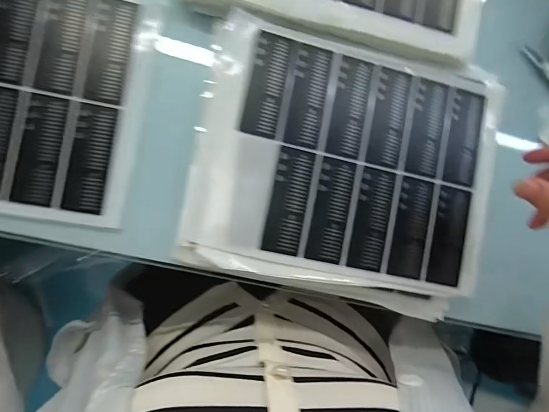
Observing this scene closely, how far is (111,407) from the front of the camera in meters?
0.229

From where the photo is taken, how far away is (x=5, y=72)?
0.324m

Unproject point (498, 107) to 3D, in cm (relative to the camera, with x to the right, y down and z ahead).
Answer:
(22.4, -9.8, 36.2)

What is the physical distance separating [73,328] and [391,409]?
389mm

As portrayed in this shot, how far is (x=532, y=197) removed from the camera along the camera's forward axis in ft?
0.849

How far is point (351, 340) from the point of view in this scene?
40.0 centimetres

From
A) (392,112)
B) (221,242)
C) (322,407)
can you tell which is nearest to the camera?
(322,407)

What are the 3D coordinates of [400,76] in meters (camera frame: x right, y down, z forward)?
(0.119, -0.121, 0.348)

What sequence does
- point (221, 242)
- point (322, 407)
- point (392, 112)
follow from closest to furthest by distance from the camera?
1. point (322, 407)
2. point (221, 242)
3. point (392, 112)

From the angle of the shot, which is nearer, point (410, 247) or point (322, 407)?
point (322, 407)

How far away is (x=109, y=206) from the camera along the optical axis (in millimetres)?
322

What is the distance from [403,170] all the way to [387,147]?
0.087 ft

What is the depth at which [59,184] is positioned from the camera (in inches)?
12.59

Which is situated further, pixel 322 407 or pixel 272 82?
pixel 272 82

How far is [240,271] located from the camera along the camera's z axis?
0.310 meters

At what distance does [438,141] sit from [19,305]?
98.9 cm

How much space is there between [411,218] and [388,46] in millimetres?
160

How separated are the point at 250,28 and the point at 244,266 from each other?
0.207 meters

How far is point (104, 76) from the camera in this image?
0.334 metres

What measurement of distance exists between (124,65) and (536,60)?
1.376 feet

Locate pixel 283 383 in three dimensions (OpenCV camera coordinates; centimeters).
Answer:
(0.7, 12.7, 25.4)

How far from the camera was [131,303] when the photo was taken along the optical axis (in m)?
0.459
